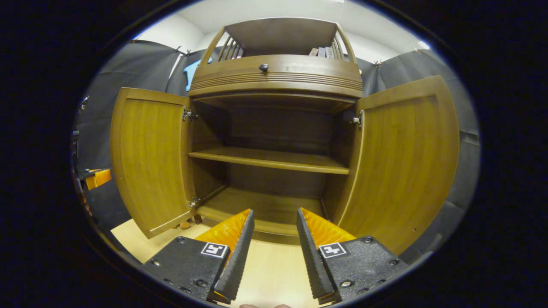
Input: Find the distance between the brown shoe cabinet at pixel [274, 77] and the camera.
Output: 0.318 m
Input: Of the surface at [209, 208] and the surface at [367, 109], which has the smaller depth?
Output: the surface at [367, 109]
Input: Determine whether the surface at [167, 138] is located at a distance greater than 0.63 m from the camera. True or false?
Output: false
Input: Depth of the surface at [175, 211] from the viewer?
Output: 0.367 m
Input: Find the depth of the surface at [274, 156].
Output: 0.482 m
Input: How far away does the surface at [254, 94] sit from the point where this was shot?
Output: 0.345 m
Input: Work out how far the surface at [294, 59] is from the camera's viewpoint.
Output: 0.305 m
